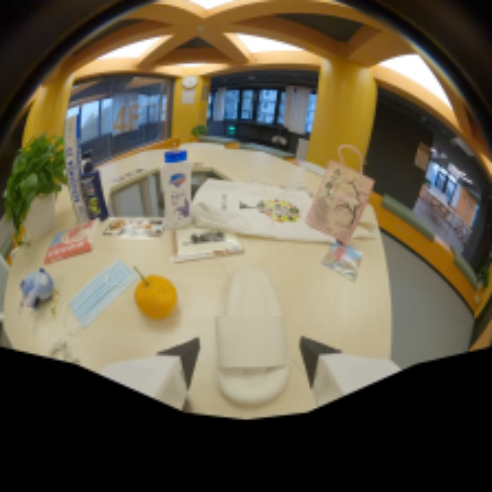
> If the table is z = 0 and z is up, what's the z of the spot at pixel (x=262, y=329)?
0.044 metres
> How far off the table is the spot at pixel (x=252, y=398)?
0.023 metres
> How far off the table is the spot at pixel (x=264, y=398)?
0.021 metres
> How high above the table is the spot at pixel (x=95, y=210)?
0.045 metres
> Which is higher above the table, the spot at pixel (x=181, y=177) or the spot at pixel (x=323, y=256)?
the spot at pixel (x=181, y=177)
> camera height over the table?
0.288 metres
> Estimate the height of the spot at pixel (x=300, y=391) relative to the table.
0.000 metres
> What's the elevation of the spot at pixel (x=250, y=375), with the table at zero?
0.023 metres
